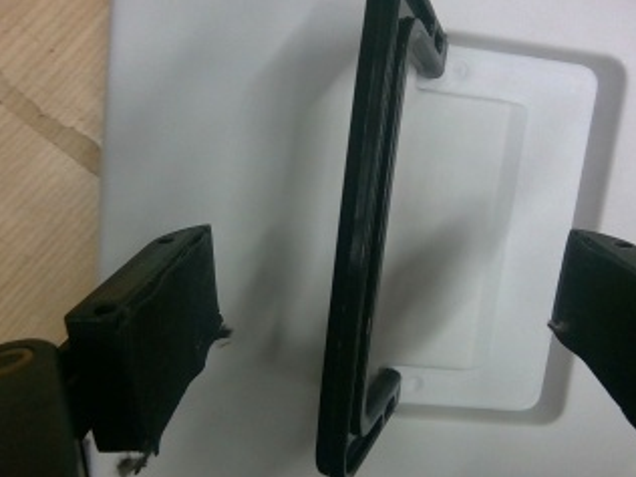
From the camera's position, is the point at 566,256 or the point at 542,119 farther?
the point at 542,119

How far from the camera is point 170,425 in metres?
0.138

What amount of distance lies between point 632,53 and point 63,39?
17.4 centimetres

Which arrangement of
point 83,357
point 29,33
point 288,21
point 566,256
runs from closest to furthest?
point 83,357 < point 566,256 < point 288,21 < point 29,33

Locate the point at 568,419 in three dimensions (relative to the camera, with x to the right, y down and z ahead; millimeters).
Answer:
(80, 58, 134)

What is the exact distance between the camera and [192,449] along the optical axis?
0.138 meters

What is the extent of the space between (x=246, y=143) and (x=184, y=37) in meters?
0.033

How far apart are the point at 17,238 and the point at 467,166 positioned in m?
0.149

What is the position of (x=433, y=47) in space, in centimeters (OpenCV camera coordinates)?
(2.9, -4.8, 10.8)

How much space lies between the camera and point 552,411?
135mm

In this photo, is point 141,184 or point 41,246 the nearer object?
point 141,184

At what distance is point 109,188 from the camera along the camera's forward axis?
0.412ft

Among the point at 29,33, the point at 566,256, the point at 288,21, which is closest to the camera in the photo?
the point at 566,256

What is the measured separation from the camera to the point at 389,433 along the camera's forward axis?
0.136m

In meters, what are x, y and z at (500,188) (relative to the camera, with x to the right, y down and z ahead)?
(0.054, -0.015, 0.127)

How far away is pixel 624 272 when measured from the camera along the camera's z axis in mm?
73

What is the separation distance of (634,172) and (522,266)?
43 millimetres

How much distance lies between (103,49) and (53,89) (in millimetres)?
21

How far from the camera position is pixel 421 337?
13.2 cm

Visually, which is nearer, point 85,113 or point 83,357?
point 83,357

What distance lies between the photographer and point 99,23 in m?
0.143

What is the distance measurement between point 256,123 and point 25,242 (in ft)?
0.306

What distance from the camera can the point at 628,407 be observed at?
0.073m
